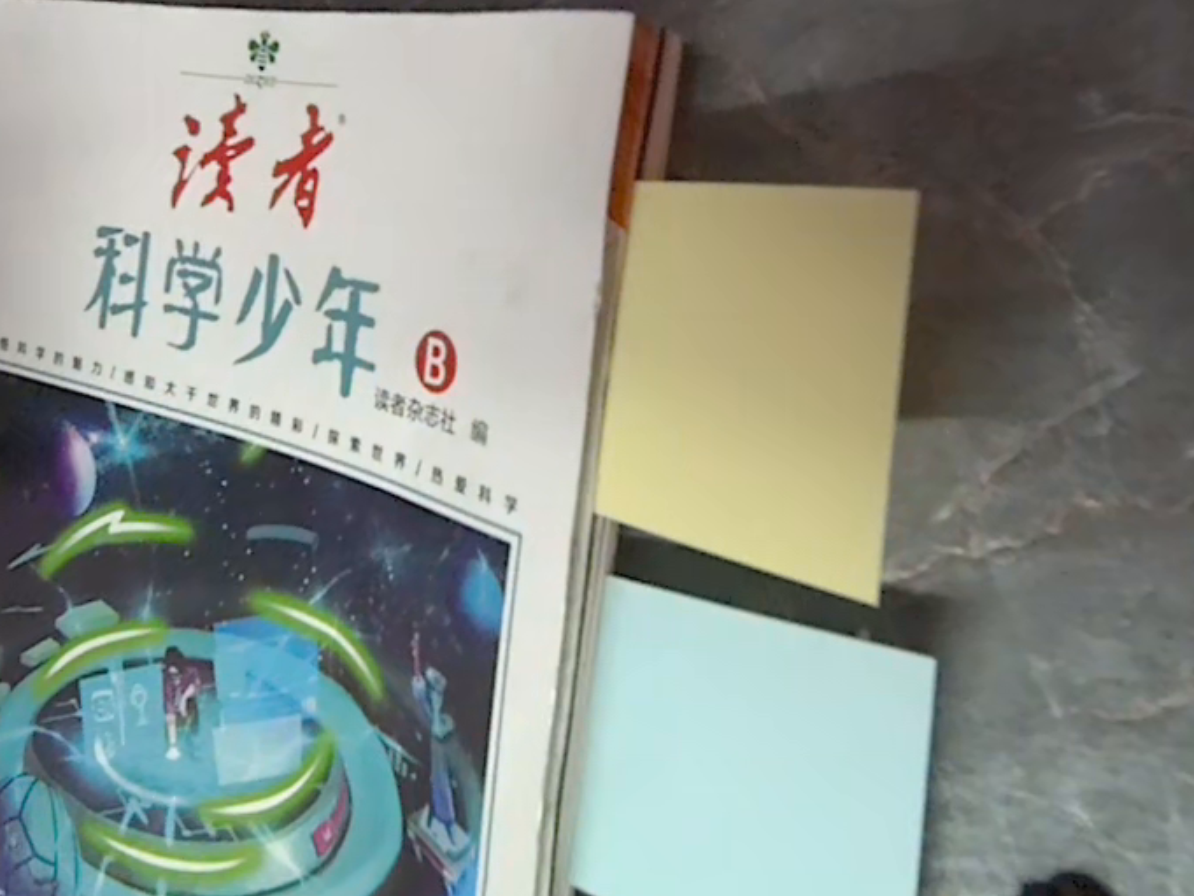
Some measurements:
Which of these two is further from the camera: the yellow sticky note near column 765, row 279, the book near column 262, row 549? The book
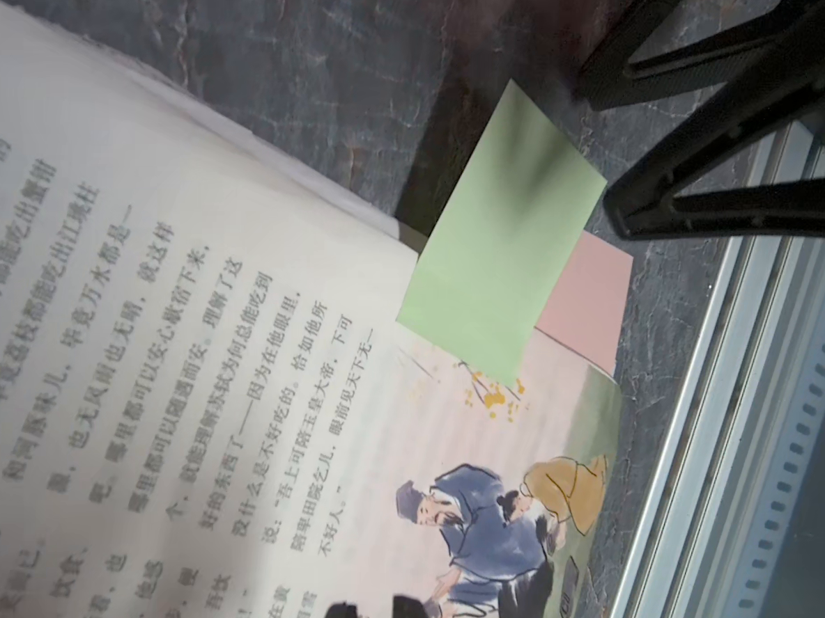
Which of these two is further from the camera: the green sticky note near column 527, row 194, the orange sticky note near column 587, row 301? The orange sticky note
